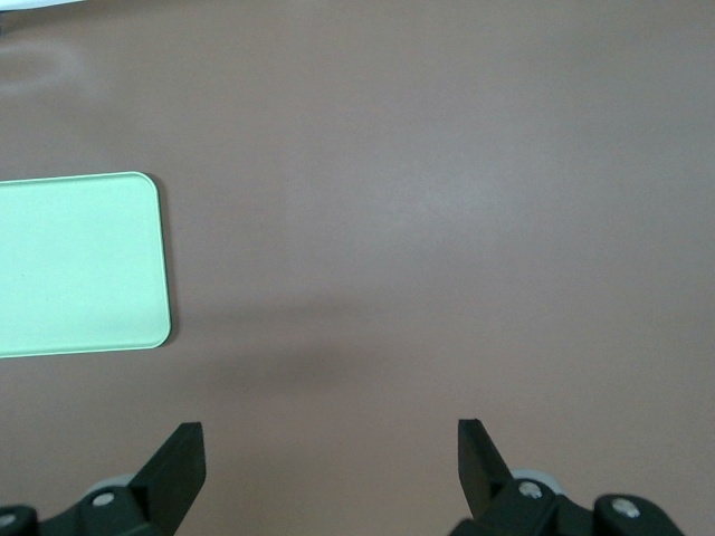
Measure the straight-line distance from pixel (93, 197) to pixel (649, 376). Use inches. Round it. Reply in plain English.
Best guess: 35 in.

Which is nearer to us in this shot, pixel (85, 360) or pixel (515, 506)? Reply in plain English.
That would be pixel (515, 506).

Please report the distance between the lens and pixel (649, 376). Use inches. Round it. Reply in plain English.
25 in from the camera.

Estimate the distance that separates pixel (515, 506) and pixel (688, 181). Use inches. Round it. Reply in plain English.
Somewhere around 28 in.

What's the camera depth reading for pixel (688, 181) (inches)? Round it. Reply in plain English.
Depth: 25 in.

Distance of pixel (674, 307) from the lens (inches)? Round it. Reply in plain English.
That's 25 in.

Using depth, how far is pixel (85, 360) from pixel (674, 307) (inches)? Round it. Reply in plain English.
It's about 35 in.

How far into the scene is pixel (296, 255), counting from the camera (inches)? Round it. Reply in plain English.
Somewhere near 25 in.

